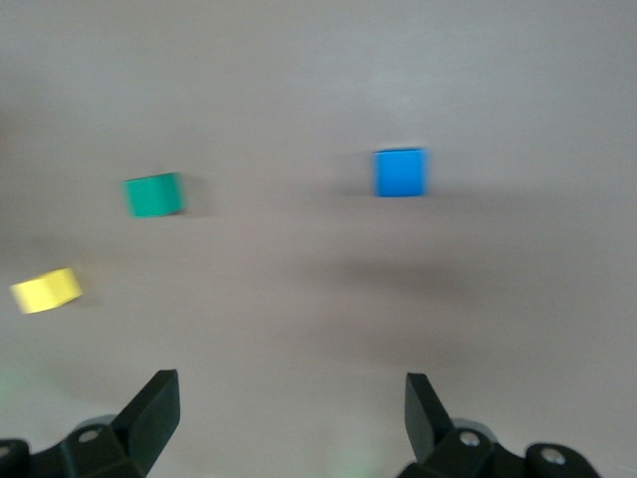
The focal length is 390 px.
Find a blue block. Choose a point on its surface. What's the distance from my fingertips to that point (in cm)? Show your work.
Where the fingertips would meet: at (295, 380), depth ≈ 16.4 cm
Blue block: at (401, 168), depth ≈ 41.5 cm
Ahead = object depth - fingertip depth = 41.5 - 16.4 = 25.1 cm
Right of the fingertips ≈ 9.7 cm
Down from the fingertips ≈ -13.7 cm
Straight-line distance = sqrt(ahead^2 + right^2 + down^2) = sqrt(25.1^2 + 9.7^2 + (-13.7)^2) = 30.2 cm
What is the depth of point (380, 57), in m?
0.426
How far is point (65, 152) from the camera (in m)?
0.552
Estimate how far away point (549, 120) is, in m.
0.408
